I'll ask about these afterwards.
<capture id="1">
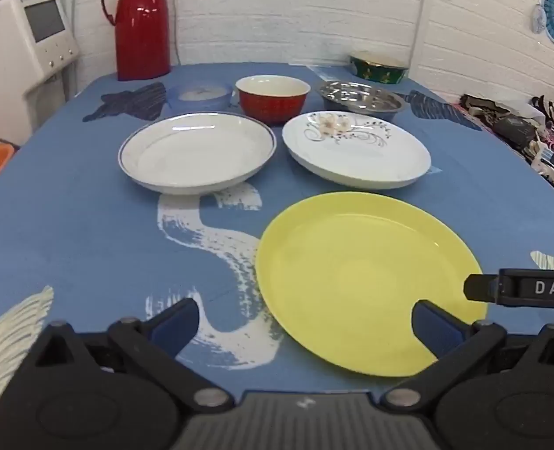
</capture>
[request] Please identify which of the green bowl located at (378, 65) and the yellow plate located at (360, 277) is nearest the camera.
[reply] the yellow plate
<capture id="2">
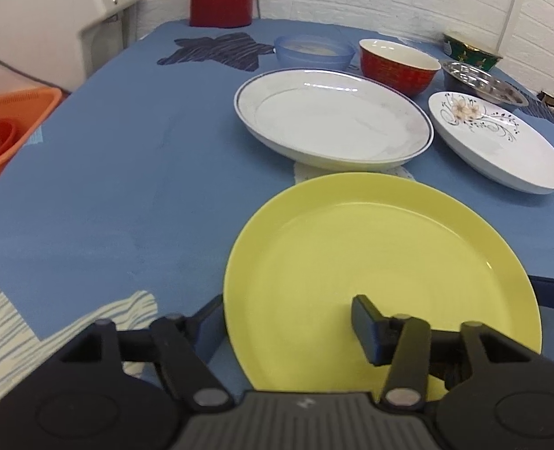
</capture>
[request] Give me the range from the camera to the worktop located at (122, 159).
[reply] roughly 9.8 inches
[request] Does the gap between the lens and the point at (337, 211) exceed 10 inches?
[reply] no
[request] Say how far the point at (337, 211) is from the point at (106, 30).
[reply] roughly 27.2 inches
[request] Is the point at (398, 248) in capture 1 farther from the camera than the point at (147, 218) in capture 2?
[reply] yes
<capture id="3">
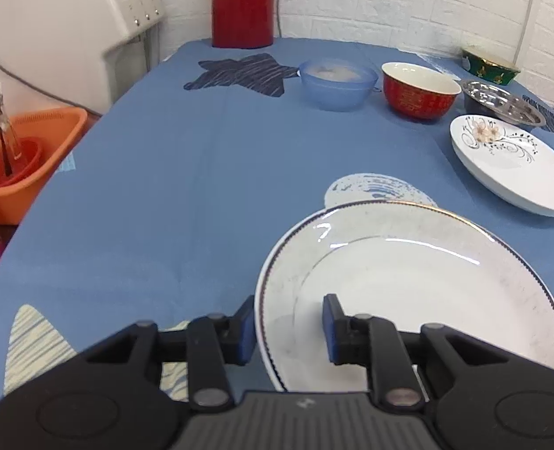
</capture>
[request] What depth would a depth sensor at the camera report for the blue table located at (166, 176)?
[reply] roughly 11.2 inches
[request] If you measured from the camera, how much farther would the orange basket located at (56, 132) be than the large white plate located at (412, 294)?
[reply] roughly 16.1 inches
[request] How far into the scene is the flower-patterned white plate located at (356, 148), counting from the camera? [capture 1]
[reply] roughly 16.3 inches
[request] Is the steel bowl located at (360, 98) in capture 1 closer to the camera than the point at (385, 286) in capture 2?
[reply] no
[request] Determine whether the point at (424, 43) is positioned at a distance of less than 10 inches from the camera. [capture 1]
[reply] no
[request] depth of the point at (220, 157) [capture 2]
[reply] roughly 10.0 inches
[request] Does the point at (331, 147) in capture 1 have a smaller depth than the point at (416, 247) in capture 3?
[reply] no
